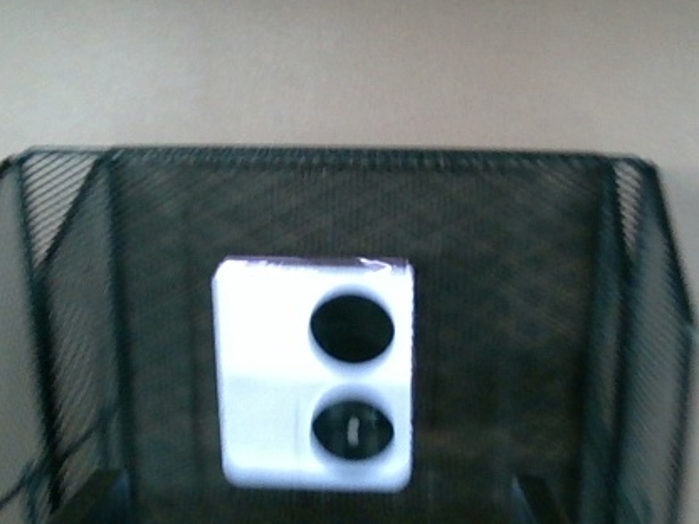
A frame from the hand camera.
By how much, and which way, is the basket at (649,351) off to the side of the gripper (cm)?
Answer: right by 11.5
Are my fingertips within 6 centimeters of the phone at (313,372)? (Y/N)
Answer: N.
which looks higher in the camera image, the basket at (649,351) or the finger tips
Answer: The basket at (649,351).
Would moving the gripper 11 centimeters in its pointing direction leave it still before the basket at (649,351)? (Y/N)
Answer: N.
